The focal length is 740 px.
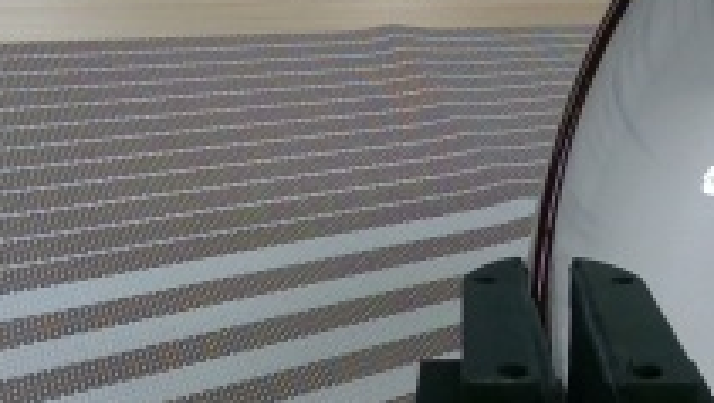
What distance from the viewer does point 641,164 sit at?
5.49 inches

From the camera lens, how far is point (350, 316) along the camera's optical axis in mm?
278

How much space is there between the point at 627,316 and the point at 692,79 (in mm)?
77

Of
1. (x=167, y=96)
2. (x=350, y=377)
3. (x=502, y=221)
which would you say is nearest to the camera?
(x=350, y=377)

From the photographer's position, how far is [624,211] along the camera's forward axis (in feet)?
0.452

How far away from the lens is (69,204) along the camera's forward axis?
302mm

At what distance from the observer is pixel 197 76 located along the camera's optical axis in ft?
1.241

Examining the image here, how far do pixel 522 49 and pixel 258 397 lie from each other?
0.298m

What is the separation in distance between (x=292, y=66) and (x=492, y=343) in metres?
0.329

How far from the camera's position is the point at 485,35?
462 mm

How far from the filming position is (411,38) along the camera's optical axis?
1.447 feet

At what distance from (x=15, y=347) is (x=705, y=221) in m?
0.212

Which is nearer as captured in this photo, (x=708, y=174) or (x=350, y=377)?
(x=708, y=174)

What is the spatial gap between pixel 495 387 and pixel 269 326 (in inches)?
7.87

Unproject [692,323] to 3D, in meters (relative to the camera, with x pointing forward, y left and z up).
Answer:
(0.145, -0.071, -0.025)

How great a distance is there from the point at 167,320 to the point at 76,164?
8.9cm

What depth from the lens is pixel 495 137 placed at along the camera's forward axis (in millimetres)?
381

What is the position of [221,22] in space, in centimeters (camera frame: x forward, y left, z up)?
(42.0, 6.9, 9.4)

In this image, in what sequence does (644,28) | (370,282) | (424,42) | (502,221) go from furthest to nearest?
(424,42) > (502,221) > (370,282) > (644,28)

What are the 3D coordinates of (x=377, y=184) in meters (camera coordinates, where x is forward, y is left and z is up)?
(0.339, -0.010, 0.007)

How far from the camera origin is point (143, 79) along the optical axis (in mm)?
369

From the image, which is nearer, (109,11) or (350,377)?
(350,377)

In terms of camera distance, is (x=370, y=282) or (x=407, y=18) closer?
(x=370, y=282)
